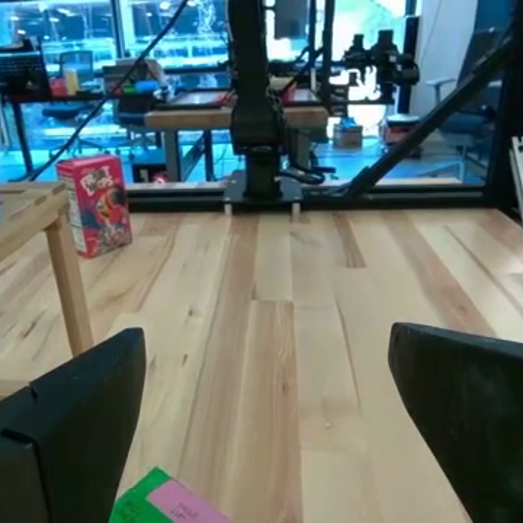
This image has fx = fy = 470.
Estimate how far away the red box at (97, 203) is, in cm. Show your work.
Physical span ≈ 12.6 cm
Endpoints: (86, 157), (109, 250)
Apparent span = √((109 − 86)² + (250 − 157)²) = 96 px
Distance from the camera = focal length × physical span / apparent span = 470 × 12.6 / 96 = 61.7 cm
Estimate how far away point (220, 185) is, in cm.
85.7
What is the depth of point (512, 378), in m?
0.070
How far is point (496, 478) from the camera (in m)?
0.072
